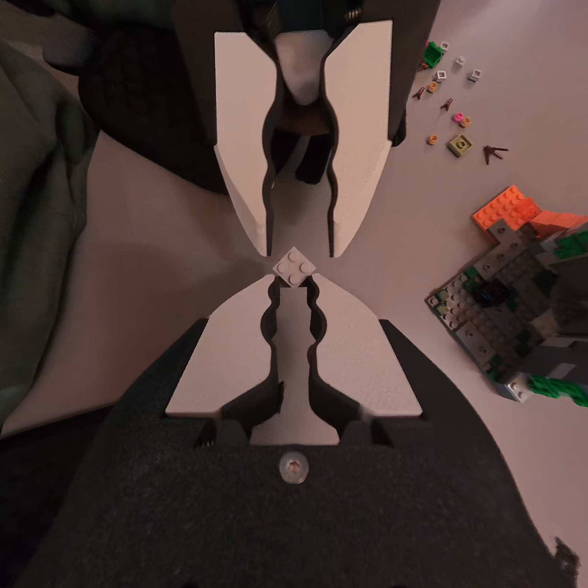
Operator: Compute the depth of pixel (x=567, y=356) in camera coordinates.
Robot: approx. 0.17 metres
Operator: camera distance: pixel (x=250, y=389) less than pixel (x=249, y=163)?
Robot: yes
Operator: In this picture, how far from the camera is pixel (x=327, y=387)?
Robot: approx. 0.07 metres
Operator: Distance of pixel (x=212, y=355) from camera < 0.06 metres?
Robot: no
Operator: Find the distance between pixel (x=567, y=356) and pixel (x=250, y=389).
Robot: approx. 0.23 metres
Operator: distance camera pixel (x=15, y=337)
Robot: approx. 0.16 metres
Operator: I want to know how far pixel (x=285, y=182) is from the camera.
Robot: approx. 0.22 metres
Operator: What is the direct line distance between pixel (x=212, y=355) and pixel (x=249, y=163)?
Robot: approx. 0.09 metres
